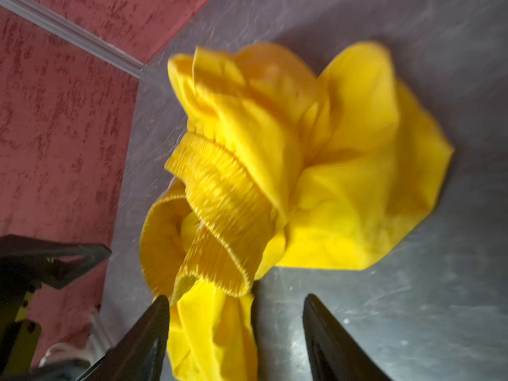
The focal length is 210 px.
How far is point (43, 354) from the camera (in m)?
0.565
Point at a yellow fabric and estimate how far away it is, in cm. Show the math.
Position in the image: (307, 163)
Edges: (148, 213), (431, 210)
Size in the image = sqrt((431 - 148)^2 + (213 - 210)^2) = 283 px
Real size ≈ 24.0 cm
Depth = focal length * real size / size in the image = 210 * 24.0 / 283 = 17.8 cm
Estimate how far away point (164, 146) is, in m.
0.482
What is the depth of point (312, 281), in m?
0.207
